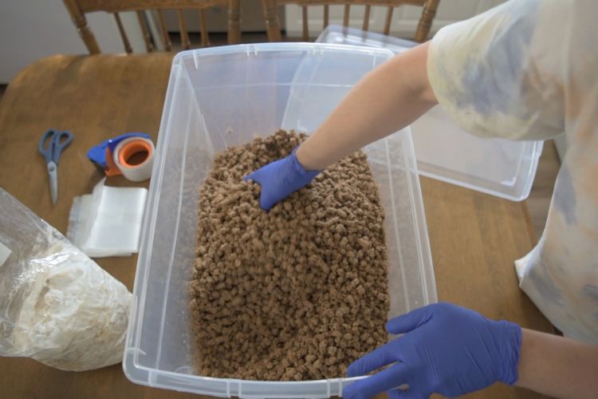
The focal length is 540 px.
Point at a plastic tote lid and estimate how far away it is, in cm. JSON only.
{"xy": [454, 140], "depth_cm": 131.7}
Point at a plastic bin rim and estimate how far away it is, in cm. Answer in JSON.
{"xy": [279, 49], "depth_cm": 119.1}
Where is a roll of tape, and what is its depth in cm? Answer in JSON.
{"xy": [128, 157], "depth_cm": 117.8}
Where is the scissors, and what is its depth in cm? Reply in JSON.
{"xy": [54, 155], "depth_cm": 119.9}
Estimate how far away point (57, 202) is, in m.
1.14
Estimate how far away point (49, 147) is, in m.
1.21
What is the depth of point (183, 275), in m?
1.10
